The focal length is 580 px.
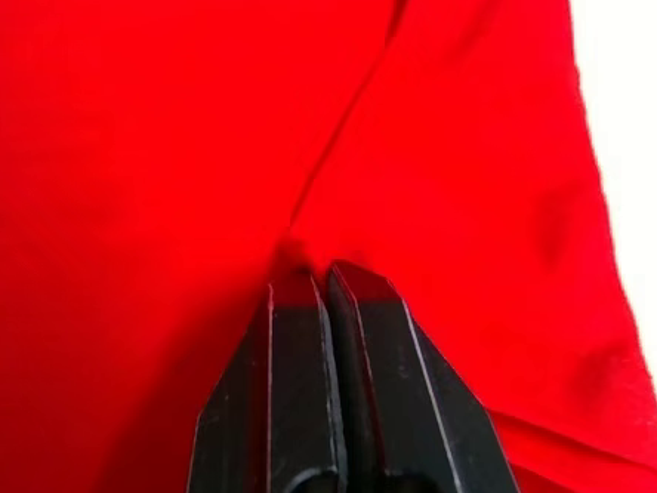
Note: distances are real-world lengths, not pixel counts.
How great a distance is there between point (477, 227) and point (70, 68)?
0.08m

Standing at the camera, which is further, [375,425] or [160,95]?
[160,95]

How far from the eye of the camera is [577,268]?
107 mm

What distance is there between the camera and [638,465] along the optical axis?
9.3cm

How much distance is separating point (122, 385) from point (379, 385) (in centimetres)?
4.4

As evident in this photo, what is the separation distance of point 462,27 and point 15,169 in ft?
0.29

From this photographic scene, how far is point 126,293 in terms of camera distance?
0.09 meters

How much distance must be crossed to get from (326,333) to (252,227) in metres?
0.03

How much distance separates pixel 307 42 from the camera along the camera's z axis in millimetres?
112

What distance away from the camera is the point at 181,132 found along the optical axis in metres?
0.10

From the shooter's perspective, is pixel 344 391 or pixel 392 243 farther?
pixel 392 243

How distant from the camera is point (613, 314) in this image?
0.10 m

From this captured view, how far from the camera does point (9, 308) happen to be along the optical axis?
0.283 ft

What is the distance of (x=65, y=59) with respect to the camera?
9.8 cm

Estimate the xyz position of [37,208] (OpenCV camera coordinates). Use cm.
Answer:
(-4.7, -0.6, 9.1)

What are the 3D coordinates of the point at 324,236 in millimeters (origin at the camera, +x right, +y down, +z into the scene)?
(-1, -2, 98)

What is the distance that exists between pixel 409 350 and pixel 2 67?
0.08m

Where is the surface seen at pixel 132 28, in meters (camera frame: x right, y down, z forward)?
(-0.036, -0.039, 0.103)

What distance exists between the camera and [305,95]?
10.8cm

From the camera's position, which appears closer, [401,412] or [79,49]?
[401,412]

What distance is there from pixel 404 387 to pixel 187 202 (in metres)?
0.05
